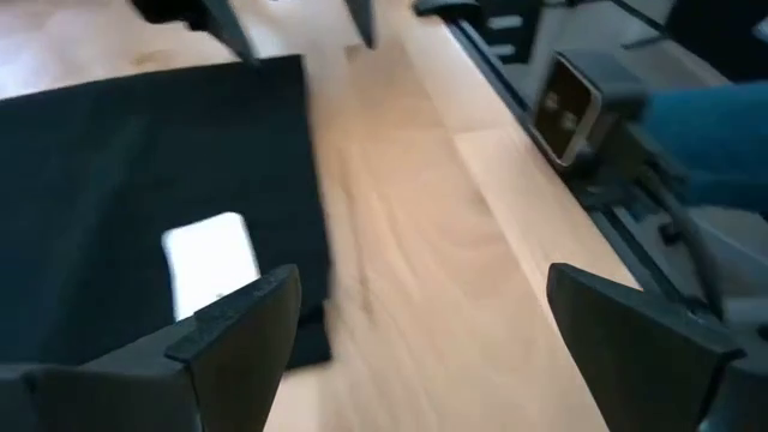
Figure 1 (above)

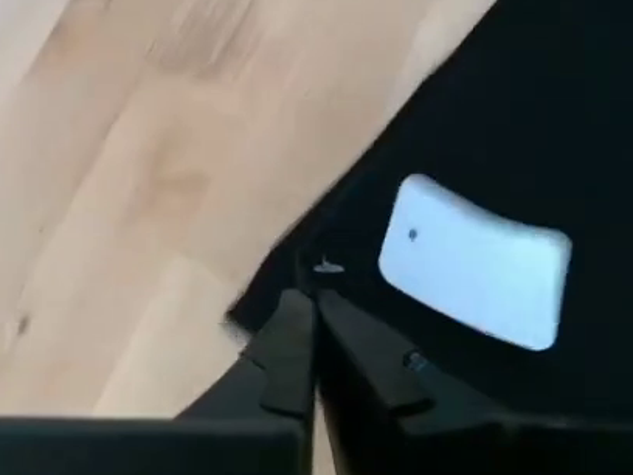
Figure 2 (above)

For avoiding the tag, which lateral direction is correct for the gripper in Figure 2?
left
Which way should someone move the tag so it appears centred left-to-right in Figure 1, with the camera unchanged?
right
